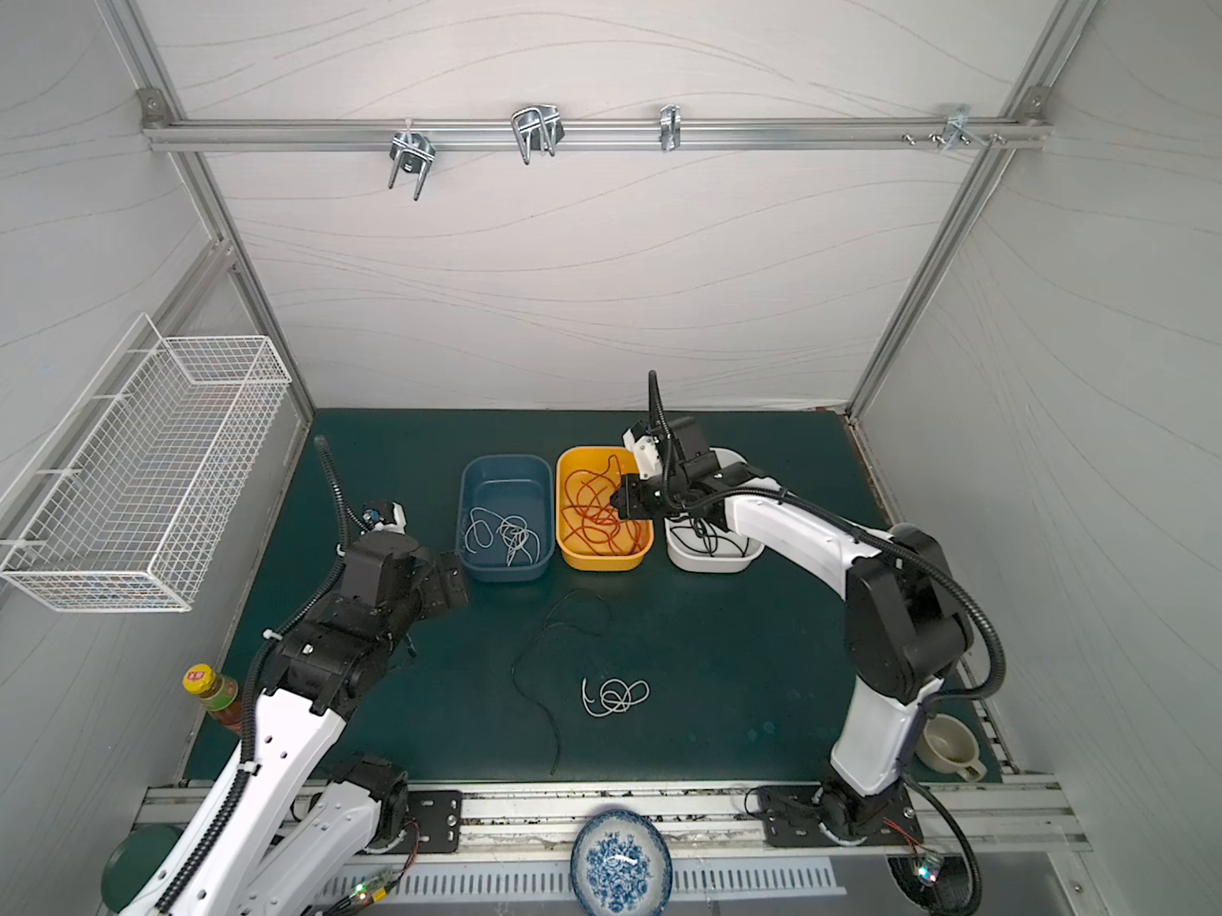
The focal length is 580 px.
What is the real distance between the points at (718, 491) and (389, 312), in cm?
71.9
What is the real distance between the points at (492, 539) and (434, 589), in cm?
35.6
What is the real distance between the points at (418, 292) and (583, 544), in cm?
53.9
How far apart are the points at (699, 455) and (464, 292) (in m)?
0.55
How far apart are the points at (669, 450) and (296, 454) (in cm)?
83.1
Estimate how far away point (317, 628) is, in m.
0.54
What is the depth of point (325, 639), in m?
0.51
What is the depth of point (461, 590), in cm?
68.5
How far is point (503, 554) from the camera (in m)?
1.01
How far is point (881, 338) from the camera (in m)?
1.14
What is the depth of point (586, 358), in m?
1.17
